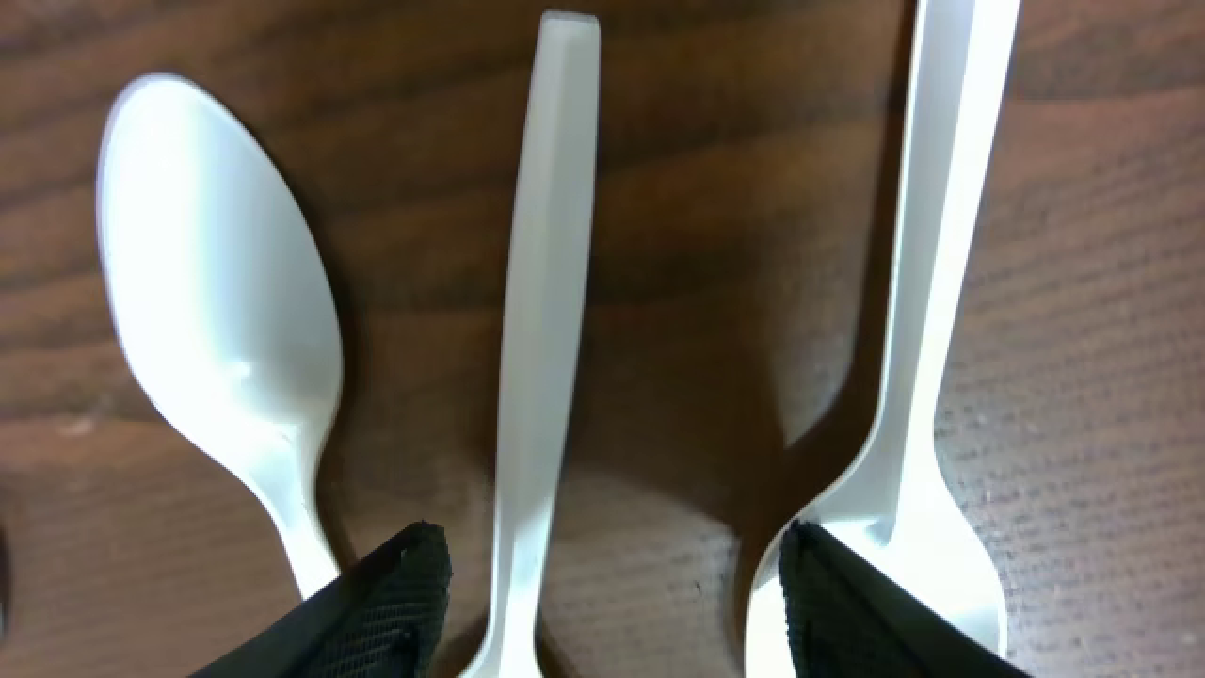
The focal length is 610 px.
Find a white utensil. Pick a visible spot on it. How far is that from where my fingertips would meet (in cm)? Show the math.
Where the fingertips would meet: at (600, 556), depth: about 9.5 cm
White utensil: at (554, 194), depth: about 8.9 cm
Ahead = object depth - fingertip depth = 8.9 - 9.5 = -0.6 cm
Right of the fingertips: about -0.7 cm
Down from the fingertips: about -5.5 cm
Distance = sqrt(ahead^2 + right^2 + down^2) = sqrt((-0.6)^2 + (-0.7)^2 + (-5.5)^2) = 5.6 cm
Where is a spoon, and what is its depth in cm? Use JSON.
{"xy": [215, 275], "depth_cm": 9.4}
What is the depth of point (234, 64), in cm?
8.8
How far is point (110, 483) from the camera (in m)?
0.112
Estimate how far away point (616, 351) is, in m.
0.096
